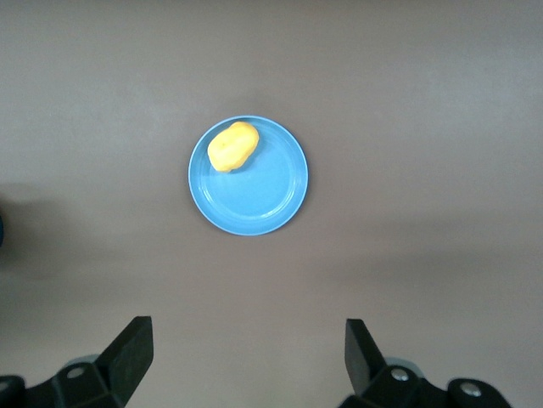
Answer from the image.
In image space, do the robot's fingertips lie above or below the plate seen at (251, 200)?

Below.

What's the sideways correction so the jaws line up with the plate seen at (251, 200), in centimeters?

Left by 2.3 centimeters.

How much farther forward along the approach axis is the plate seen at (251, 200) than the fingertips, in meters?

0.410 meters.

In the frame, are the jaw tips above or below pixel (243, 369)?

Above.

